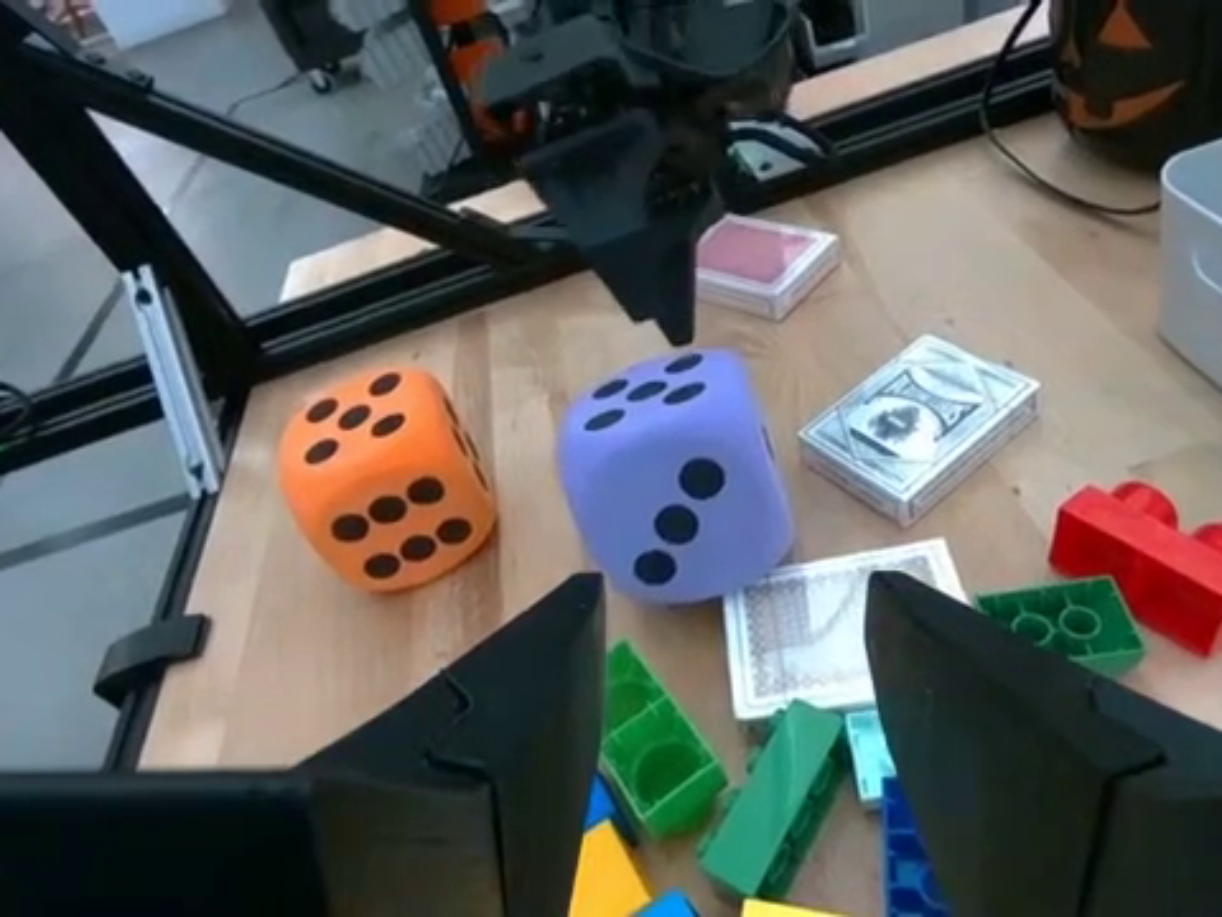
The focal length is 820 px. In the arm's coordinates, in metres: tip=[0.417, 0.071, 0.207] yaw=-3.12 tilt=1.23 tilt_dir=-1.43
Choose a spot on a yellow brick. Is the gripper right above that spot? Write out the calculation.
Yellow brick: at (609, 877)
Spot straight below the gripper: below the image
Error right in the image: about -0.080 m
Error up in the image: about 0.039 m
Image right, in the arm's axes = (cos(yaw), sin(yaw)) = (cos(-3.12), sin(-3.12)) = (-1.000, -0.022)
Image up, in the arm's axes = (-sin(yaw), cos(yaw)) = (0.022, -1.000)
Move = error right * image right + error up * image up = -0.080 * (-1.000, -0.022) + 0.039 * (0.022, -1.000) = (0.081, -0.037) m
Goal = tip + move = (0.417, 0.071) + (0.081, -0.037) = (0.498, 0.034) m
Distance to move = sqrt(0.081^2 + (-0.037)^2) = 0.089 m
Lined up (within 0.02 m)? 0.089 >= 0.02, so no
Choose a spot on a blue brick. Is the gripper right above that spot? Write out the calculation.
Blue brick: at (910, 877)
Spot straight below the gripper: below the image
Error right in the image: about 0.011 m
Error up in the image: about 0.033 m
Image right, in the arm's axes = (cos(yaw), sin(yaw)) = (cos(-3.12), sin(-3.12)) = (-1.000, -0.022)
Image up, in the arm's axes = (-sin(yaw), cos(yaw)) = (0.022, -1.000)
Move = error right * image right + error up * image up = 0.011 * (-1.000, -0.022) + 0.033 * (0.022, -1.000) = (-0.010, -0.033) m
Goal = tip + move = (0.417, 0.071) + (-0.010, -0.033) = (0.407, 0.038) m
Distance to move = sqrt((-0.010)^2 + (-0.033)^2) = 0.034 m
Lined up (within 0.02 m)? 0.034 >= 0.02, so no
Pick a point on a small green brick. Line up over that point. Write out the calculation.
Small green brick: at (665, 773)
Spot straight below the gripper: below the image
Error right in the image: about -0.061 m
Error up in the image: about 0.069 m
Image right, in the arm's axes = (cos(yaw), sin(yaw)) = (cos(-3.12), sin(-3.12)) = (-1.000, -0.022)
Image up, in the arm's axes = (-sin(yaw), cos(yaw)) = (0.022, -1.000)
Move = error right * image right + error up * image up = -0.061 * (-1.000, -0.022) + 0.069 * (0.022, -1.000) = (0.063, -0.068) m
Goal = tip + move = (0.417, 0.071) + (0.063, -0.068) = (0.480, 0.003) m
Distance to move = sqrt(0.063^2 + (-0.068)^2) = 0.093 m
Lined up already (within 0.02 m)? 0.093 >= 0.02, so no
